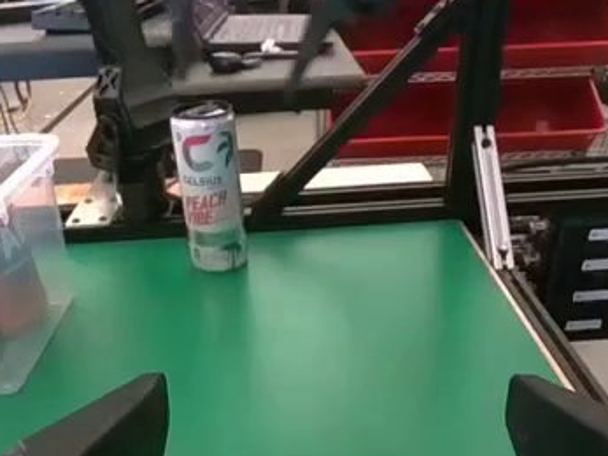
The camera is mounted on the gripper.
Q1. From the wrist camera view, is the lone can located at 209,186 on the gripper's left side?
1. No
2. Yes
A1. 2

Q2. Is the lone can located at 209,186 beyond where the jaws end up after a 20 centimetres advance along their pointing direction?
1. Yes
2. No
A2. 1

